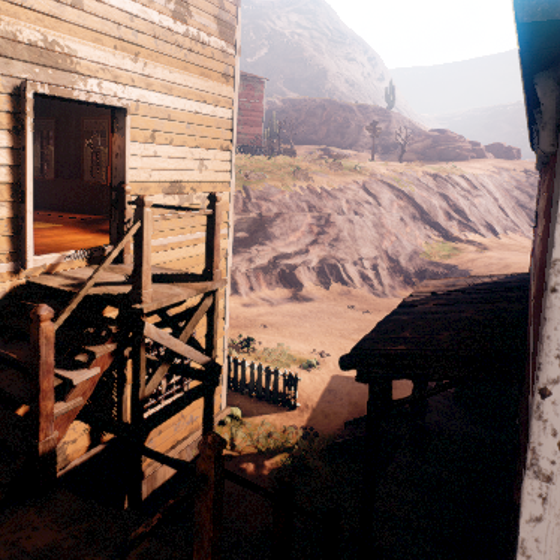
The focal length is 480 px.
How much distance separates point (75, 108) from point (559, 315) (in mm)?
12259

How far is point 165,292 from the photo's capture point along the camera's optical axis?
5756 mm

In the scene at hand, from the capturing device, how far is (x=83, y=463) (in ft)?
24.1

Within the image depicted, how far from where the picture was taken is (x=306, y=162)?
33.5 meters

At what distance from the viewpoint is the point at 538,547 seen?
2533 mm

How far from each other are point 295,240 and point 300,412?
14.1 metres

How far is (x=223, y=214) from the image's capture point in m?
9.87

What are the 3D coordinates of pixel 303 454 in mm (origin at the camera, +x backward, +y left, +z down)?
(-11015, -474, 3642)

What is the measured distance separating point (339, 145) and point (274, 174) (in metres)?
28.2

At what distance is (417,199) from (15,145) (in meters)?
29.2

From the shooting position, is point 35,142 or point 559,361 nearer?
point 559,361

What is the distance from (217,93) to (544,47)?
7455mm

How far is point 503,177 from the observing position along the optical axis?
43.6 meters

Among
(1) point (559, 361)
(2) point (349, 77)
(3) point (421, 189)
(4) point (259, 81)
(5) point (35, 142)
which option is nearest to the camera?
(1) point (559, 361)

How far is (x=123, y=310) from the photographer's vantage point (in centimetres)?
528

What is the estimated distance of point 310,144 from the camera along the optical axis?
56814mm

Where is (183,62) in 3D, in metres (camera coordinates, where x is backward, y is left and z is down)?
(-7.93, 1.71, -3.86)

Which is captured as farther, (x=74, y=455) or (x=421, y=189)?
(x=421, y=189)

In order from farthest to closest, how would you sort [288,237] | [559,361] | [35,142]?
[288,237], [35,142], [559,361]

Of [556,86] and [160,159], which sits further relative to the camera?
[160,159]

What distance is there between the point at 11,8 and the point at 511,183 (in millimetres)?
44954

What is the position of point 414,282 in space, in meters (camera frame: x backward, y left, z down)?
(-27.08, -7.35, -0.07)

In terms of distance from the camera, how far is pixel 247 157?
1326 inches
